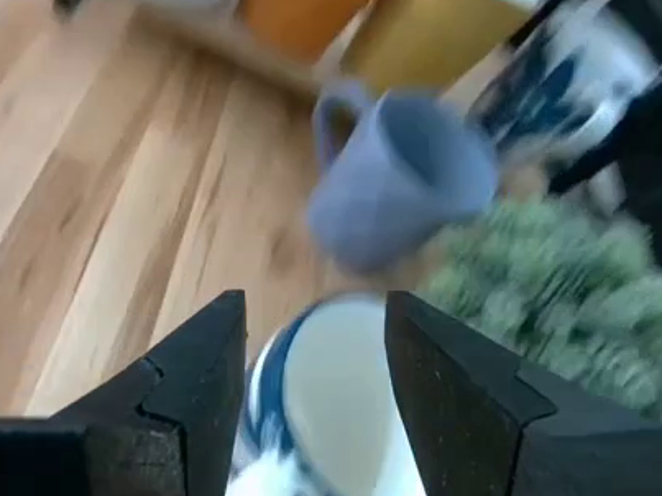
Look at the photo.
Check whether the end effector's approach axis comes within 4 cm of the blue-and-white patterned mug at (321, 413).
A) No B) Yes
A
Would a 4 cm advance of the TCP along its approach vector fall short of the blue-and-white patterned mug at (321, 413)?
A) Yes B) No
A
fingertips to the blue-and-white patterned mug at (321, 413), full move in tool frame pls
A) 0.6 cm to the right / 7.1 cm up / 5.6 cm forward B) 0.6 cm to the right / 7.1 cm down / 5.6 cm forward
B
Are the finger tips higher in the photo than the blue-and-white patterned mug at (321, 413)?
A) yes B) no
A
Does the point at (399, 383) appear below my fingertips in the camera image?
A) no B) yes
B
